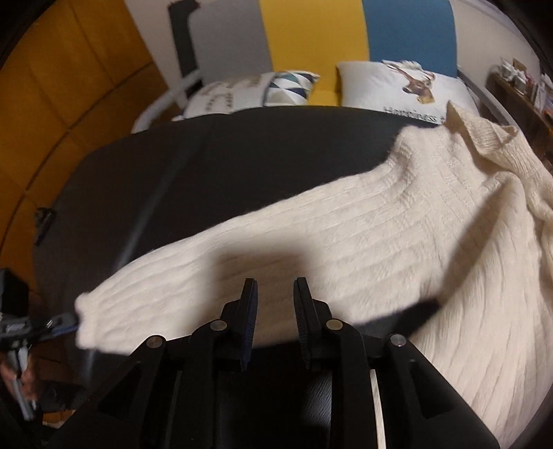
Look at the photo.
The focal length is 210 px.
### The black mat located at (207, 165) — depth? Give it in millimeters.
Approximately 283 mm.

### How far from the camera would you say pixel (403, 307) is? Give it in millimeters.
Approximately 137 mm.

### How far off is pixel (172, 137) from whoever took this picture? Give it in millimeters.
Approximately 374 mm.

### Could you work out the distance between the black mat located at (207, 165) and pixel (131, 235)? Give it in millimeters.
Approximately 149 mm.

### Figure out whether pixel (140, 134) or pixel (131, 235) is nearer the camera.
Pixel (131, 235).

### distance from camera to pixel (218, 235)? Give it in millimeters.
Approximately 212 mm.

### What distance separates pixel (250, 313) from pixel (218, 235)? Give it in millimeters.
Approximately 134 mm.

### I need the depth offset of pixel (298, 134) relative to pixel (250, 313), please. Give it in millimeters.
Approximately 181 mm.

